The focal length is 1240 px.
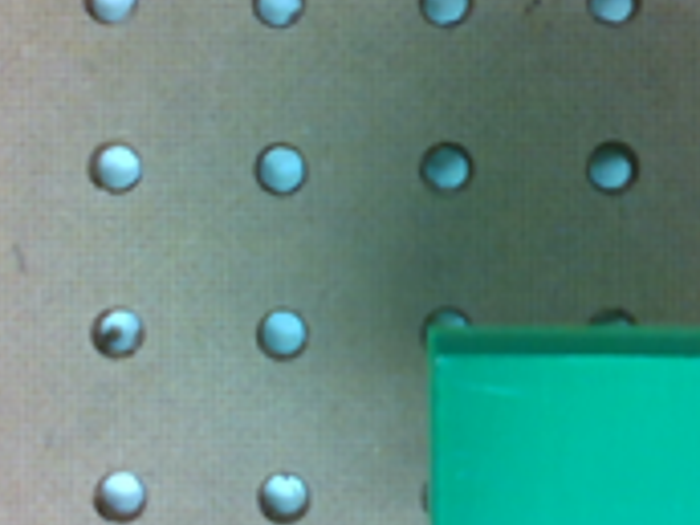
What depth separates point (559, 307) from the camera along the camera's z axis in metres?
0.19

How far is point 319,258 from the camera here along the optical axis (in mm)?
189

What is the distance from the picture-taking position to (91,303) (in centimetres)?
19.1

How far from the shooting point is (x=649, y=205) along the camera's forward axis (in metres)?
0.19

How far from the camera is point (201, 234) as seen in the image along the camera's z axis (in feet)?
0.62

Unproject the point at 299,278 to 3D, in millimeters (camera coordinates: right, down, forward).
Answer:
(-8, 2, 189)

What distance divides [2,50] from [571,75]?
0.280 ft

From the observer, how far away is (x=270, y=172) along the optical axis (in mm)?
191

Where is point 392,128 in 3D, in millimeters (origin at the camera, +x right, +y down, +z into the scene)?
(6, -20, 188)

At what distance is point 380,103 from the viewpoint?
7.38 inches

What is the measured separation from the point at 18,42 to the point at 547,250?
0.09 m

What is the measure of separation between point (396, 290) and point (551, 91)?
0.04 m

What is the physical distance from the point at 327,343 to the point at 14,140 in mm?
56

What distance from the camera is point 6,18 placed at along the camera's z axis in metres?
0.19

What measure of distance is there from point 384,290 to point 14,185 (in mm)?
58

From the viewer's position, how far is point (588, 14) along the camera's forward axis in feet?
0.61

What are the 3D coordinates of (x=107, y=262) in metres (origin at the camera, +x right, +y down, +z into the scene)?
(-0.036, 0.000, 0.190)
